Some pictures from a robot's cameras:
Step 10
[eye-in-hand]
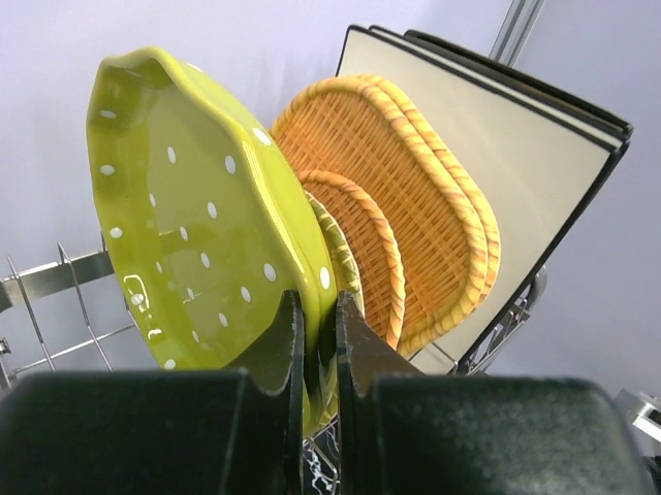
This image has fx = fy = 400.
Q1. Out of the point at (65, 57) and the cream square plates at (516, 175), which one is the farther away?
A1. The point at (65, 57)

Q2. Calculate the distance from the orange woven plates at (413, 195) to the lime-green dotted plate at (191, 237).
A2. 0.138 metres

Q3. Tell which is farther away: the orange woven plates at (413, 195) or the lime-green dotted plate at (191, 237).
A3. The orange woven plates

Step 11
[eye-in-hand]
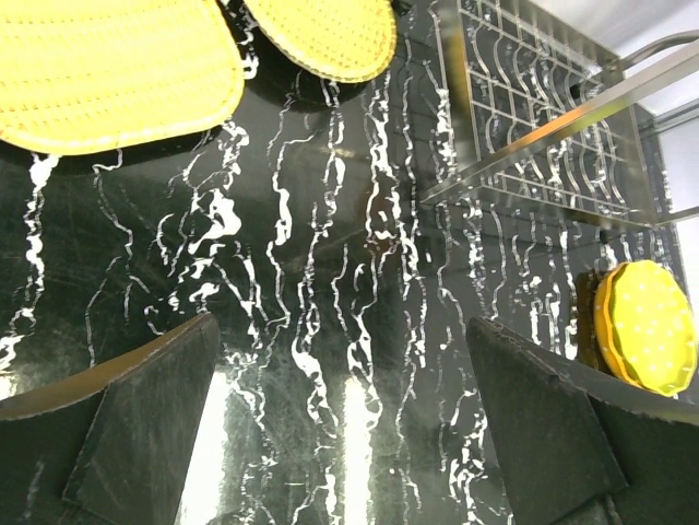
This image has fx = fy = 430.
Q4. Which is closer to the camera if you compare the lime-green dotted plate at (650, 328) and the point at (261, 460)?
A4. The point at (261, 460)

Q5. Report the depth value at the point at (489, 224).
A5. 0.527 metres

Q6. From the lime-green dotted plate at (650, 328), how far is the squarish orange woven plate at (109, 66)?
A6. 0.740 metres

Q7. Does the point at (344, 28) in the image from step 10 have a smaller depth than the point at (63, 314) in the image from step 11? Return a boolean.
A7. False

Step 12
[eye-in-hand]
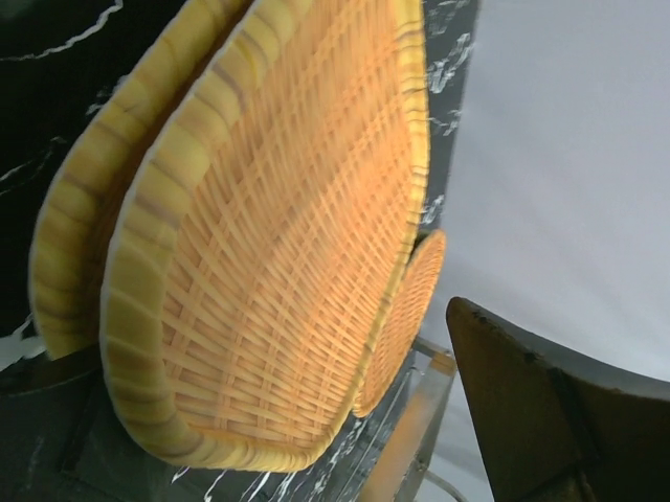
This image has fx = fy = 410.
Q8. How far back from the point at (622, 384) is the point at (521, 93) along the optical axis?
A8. 0.301 metres

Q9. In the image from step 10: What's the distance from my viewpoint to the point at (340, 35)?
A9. 0.441 metres

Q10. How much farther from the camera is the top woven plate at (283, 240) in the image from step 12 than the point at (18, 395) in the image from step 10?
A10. 0.137 metres

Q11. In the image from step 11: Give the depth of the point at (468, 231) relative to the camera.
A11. 0.505 metres

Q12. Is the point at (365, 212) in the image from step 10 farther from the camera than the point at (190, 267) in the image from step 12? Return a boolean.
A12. True

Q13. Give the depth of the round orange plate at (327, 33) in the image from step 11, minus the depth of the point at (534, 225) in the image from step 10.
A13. 0.180 metres

